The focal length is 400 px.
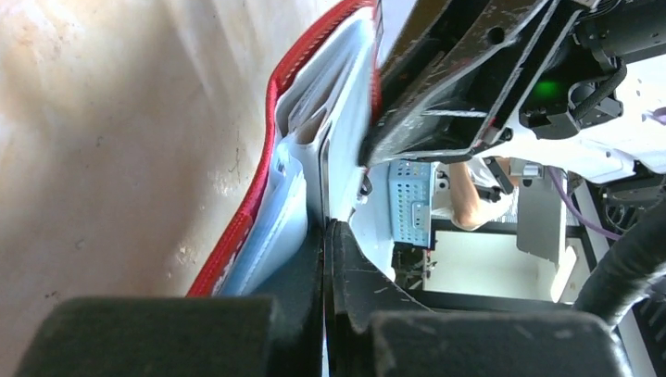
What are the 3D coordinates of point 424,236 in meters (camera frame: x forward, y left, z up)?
(0.873, -0.199, -0.104)

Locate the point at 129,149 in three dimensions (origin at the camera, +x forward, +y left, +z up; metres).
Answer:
(0.124, 0.064, 0.012)

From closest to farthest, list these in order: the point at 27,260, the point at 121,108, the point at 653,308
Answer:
the point at 27,260 → the point at 121,108 → the point at 653,308

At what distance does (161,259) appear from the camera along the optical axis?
0.142 metres

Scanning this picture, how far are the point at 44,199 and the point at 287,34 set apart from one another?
19.1 cm

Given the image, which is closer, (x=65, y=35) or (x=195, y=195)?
(x=65, y=35)

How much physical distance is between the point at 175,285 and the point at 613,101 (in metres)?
0.342

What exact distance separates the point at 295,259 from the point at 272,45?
162mm

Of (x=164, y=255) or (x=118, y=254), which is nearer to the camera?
(x=118, y=254)

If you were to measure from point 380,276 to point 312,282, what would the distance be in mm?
18

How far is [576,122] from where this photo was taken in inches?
12.02

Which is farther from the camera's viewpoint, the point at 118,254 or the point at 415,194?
the point at 415,194

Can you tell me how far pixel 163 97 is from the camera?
5.45 inches

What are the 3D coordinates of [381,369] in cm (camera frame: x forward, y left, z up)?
(3.4, -0.4, -1.5)

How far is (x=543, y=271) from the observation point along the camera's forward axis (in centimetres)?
525.7

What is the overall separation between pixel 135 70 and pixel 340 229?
0.084m

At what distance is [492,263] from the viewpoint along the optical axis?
559.1 cm

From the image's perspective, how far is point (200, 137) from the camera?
0.532ft

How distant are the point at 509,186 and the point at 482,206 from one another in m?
0.115

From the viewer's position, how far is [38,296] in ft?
0.317

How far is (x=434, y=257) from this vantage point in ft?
20.045

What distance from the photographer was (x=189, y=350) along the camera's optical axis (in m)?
0.032

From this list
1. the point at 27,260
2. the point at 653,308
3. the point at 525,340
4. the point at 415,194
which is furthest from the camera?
the point at 653,308
